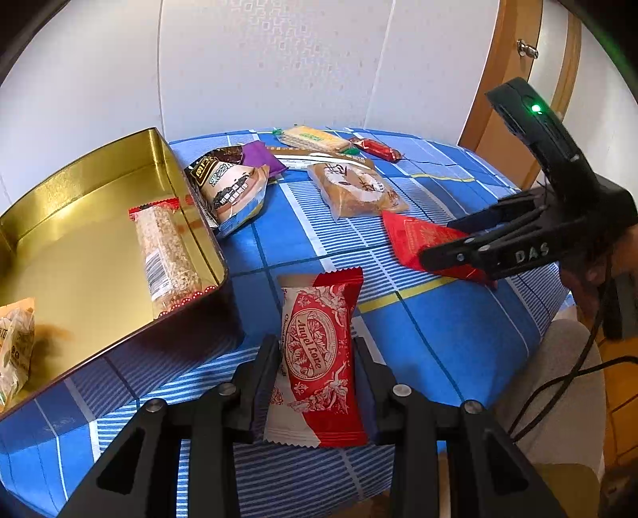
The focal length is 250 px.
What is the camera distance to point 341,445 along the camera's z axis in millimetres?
90

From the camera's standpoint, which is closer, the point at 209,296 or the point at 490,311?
the point at 209,296

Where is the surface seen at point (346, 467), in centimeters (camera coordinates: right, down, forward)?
(1.6, 9.2, 9.1)

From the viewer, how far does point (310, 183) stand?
235mm

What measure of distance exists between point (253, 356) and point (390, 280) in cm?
10.5

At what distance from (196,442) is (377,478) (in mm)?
92

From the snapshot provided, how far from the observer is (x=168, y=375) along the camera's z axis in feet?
0.321

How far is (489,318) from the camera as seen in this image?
0.159 meters

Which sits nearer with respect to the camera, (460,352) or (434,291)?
(460,352)

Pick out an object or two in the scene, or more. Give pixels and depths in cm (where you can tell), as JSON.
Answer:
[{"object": "oat bar", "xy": [165, 255], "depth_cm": 11.6}, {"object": "gold tin", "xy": [99, 191]}, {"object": "small packet", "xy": [14, 350]}, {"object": "door", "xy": [501, 126]}]

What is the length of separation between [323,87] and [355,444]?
484mm

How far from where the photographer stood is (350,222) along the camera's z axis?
20.2 cm

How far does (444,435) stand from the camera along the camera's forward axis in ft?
0.197

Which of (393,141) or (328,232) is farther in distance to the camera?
(393,141)

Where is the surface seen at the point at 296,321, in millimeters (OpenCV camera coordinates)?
(-8, 22, 116)

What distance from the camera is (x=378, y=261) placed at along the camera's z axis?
17.8cm

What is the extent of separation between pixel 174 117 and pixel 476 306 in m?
0.465

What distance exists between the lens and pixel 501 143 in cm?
51.8
